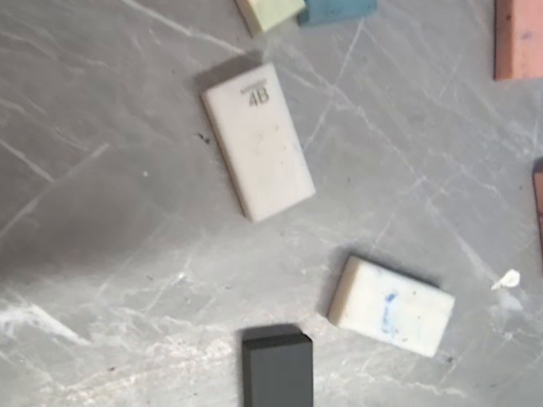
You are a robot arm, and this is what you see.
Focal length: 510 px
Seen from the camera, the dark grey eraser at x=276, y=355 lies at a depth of 18 centimetres.
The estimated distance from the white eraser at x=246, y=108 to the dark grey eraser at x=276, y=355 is 8 centimetres.
